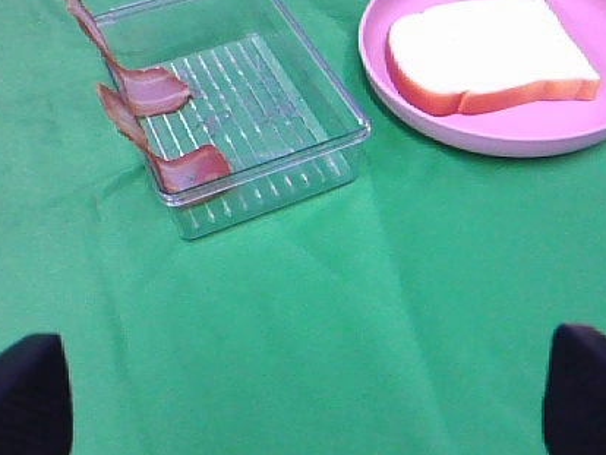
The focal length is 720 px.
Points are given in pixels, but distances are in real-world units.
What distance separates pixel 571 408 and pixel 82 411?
31.7 centimetres

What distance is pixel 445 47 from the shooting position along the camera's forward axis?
0.508m

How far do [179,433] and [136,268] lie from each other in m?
0.107

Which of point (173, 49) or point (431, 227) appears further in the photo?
point (173, 49)

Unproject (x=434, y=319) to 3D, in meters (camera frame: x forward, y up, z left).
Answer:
(0.407, -0.051, -0.073)

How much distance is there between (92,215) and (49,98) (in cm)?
12.3

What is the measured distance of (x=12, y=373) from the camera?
10.1 centimetres

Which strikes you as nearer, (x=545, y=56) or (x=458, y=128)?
(x=458, y=128)

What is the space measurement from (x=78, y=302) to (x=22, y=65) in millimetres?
229

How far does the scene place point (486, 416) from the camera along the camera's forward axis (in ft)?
1.222

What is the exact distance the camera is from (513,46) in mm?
506

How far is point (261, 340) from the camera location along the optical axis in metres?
0.402

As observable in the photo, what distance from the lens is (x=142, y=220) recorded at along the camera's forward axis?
456 mm

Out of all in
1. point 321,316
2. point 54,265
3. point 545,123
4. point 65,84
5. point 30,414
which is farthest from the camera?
point 65,84

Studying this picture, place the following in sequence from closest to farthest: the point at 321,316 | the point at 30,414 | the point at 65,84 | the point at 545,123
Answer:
the point at 30,414 < the point at 321,316 < the point at 545,123 < the point at 65,84

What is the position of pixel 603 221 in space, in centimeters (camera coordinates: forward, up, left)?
(44.4, 0.4, -18.4)

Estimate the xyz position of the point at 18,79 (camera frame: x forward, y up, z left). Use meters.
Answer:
(0.542, 0.112, 0.214)

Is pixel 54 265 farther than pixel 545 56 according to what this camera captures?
No

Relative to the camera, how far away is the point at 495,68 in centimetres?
49.4

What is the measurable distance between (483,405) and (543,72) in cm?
23.9

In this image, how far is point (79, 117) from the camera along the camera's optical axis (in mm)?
515

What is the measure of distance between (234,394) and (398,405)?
0.279ft

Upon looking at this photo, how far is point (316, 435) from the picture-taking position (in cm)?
36.9
